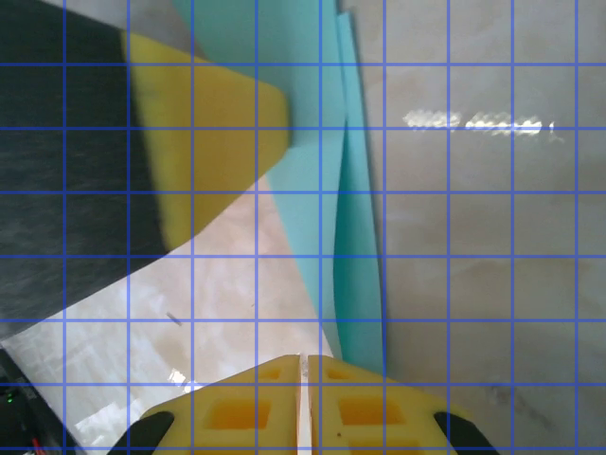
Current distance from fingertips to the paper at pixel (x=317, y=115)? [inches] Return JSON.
{"answer_in": 2.5}
